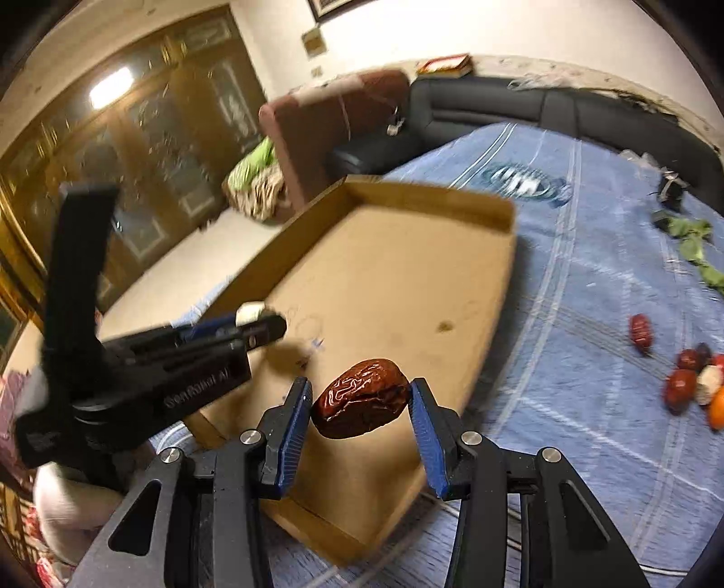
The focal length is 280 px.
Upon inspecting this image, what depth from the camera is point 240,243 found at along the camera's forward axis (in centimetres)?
210.8

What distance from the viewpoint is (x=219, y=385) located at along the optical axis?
4.04 inches

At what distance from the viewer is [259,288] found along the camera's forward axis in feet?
0.848

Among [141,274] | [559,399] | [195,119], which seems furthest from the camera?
[141,274]

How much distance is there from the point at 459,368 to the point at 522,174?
1.115 ft

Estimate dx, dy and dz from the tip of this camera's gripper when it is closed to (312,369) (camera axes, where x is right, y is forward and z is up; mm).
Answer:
(-33, 68, -5)

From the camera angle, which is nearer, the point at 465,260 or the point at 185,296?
the point at 465,260

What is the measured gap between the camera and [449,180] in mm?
348

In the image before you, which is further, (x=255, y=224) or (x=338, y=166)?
(x=255, y=224)

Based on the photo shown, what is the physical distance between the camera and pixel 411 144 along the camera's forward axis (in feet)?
4.344

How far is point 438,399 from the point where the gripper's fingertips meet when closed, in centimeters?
6.3

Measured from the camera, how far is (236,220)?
98.03 inches

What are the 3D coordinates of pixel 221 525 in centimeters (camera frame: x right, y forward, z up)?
(-3.0, 4.2, -4.7)

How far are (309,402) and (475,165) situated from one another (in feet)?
1.403

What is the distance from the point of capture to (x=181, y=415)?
0.288ft

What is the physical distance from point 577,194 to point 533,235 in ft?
0.498

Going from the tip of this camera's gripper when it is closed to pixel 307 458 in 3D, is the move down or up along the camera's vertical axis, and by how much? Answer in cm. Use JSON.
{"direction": "down", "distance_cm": 5.6}

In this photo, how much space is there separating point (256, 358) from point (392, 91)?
5.904 feet

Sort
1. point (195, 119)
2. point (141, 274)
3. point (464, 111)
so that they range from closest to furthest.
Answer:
point (464, 111) → point (195, 119) → point (141, 274)

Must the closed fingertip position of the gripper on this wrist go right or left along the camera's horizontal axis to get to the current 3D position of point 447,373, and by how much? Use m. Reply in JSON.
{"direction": "right", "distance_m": 0.058}

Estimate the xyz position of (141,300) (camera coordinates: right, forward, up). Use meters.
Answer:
(-2.107, 2.112, 0.119)

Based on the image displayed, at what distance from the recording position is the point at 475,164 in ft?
1.215

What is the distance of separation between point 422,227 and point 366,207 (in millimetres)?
85

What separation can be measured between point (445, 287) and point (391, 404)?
0.450 ft

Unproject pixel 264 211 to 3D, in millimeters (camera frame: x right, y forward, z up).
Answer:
(-707, 1925, 763)

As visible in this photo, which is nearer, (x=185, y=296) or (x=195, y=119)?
(x=185, y=296)

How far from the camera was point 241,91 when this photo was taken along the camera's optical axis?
2.276 m
